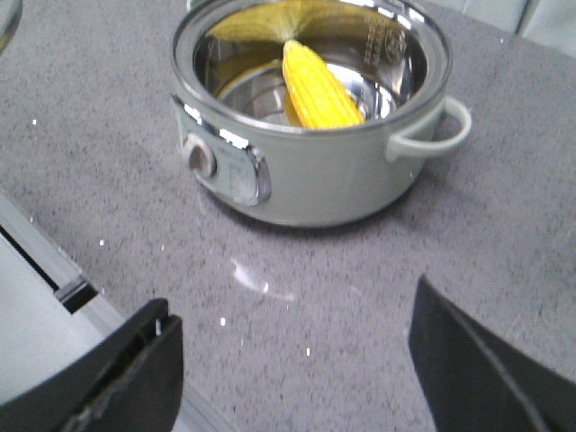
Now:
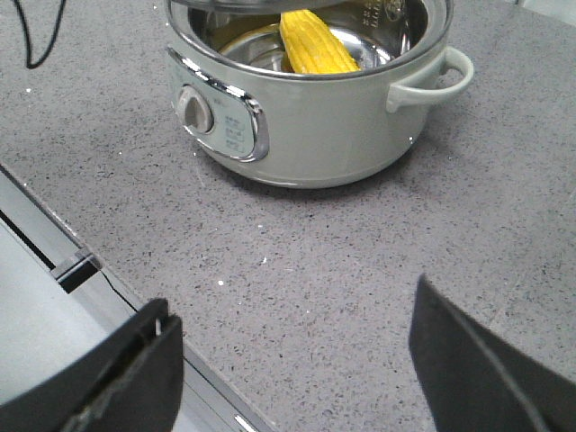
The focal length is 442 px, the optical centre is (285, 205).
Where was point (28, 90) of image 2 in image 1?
[34, 122]
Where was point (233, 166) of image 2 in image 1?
[236, 206]
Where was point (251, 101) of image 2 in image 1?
[253, 151]
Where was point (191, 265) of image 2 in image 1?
[193, 303]
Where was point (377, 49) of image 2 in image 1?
[378, 87]
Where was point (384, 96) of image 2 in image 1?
[384, 147]
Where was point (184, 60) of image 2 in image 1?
[188, 109]
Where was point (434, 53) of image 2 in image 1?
[433, 104]
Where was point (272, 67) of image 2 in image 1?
[274, 102]
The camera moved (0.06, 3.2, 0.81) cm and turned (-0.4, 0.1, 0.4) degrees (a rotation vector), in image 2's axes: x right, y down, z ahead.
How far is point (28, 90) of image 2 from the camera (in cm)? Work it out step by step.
In image 1: (34, 122)
Lens distortion: small
Corrected for the turn = (34, 122) rotated by (0.4, -0.1, -0.4) degrees = (32, 120)
Parallax in y = 120 - 90 = 30 px
Pixels from centre = 120 - 205 = -85 px
Depth = (focal length · move down - pixels from centre · move ahead) / parallax = (442 · 3.2 - (-85) · 0.81) / 30 = (1414.4 - (-68.85)) / 30 = 1483.25 / 30 = 49.4 cm
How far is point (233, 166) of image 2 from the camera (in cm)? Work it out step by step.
In image 1: (236, 206)
Lens distortion: small
Corrected for the turn = (236, 206) rotated by (0.4, -0.1, -0.4) degrees = (235, 203)
Parallax in y = 203 - 166 = 37 px
Pixels from centre = 203 - 205 = -2 px
Depth = (focal length · move down - pixels from centre · move ahead) / parallax = (442 · 3.2 - (-2) · 0.81) / 37 = (1414.4 - (-1.62)) / 37 = 1416.02 / 37 = 38.3 cm
